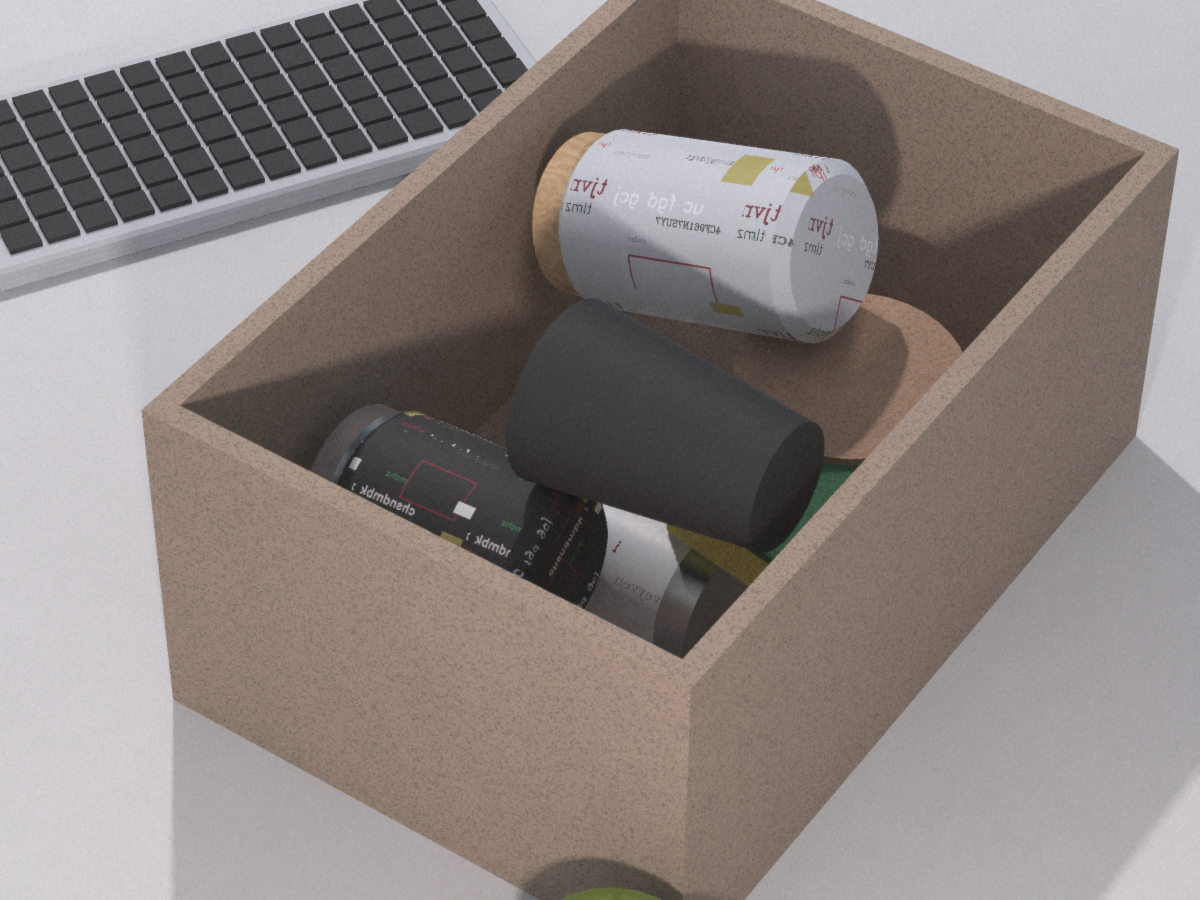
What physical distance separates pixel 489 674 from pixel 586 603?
135mm

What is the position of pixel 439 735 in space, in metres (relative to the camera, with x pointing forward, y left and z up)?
(1.458, 0.064, -0.114)

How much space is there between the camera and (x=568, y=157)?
1.593m

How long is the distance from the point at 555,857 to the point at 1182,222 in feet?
1.732

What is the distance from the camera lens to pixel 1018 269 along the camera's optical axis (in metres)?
1.651

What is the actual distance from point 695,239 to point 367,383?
0.156 m

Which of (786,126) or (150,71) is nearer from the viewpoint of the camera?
(786,126)

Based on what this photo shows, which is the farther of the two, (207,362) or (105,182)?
(105,182)

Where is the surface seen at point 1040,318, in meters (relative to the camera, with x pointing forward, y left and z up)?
(1.503, -0.181, 0.054)

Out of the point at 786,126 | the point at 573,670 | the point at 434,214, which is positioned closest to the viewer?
the point at 573,670

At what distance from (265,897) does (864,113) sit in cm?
45.1

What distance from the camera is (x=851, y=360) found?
1570 millimetres

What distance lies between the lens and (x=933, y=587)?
5.013 ft

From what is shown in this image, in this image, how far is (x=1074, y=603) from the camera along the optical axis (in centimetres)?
160.8

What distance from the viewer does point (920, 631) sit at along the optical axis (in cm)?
153.7

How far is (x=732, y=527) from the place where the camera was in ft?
4.690

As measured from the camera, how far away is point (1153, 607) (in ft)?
5.271

